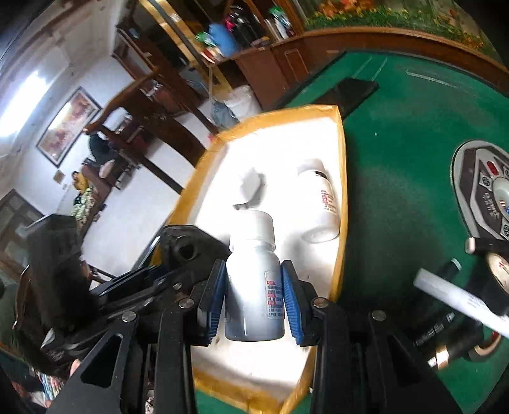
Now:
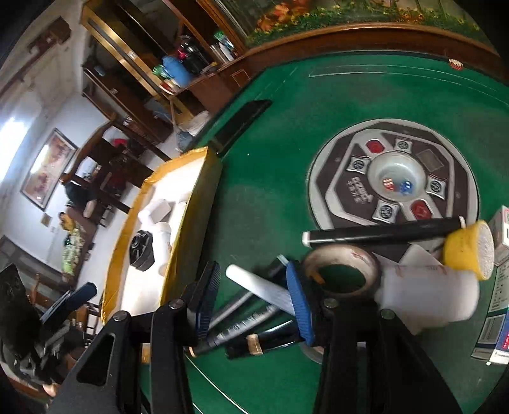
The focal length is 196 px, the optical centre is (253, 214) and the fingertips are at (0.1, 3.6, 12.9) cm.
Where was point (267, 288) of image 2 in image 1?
[461, 295]
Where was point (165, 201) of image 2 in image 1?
[254, 170]
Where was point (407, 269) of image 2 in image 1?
out of view
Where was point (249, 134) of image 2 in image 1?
[367, 113]
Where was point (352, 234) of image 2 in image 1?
[499, 247]
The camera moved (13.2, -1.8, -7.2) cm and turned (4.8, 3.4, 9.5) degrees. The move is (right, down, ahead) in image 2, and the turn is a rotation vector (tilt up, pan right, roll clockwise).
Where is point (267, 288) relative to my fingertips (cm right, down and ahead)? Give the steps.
In image 1: (461, 295)
Lens distortion: too large to triangulate
Depth ≈ 13.9 cm
Right of the camera ≈ 1.0 cm
Down from the camera ≈ 5.5 cm
From the fingertips = (right, down, depth) − fingertips = (1.0, 5.5, 13.9) − (0.1, 3.6, 12.9) = (0.9, 1.9, 1.0) cm
Would closing now pinch that exact spot? no
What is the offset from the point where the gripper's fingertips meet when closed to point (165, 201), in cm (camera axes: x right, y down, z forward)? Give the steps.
In image 1: (254, 170)
Lens distortion: too large to triangulate
Depth ≈ 29.4 cm
Right of the camera ≈ -14.3 cm
Down from the camera ≈ -2.1 cm
From the fingertips = (right, down, depth) − fingertips = (-14.3, -2.1, 29.4) − (0.1, 3.6, 12.9) = (-14.4, -5.7, 16.5) cm
Would closing now pinch that exact spot? no
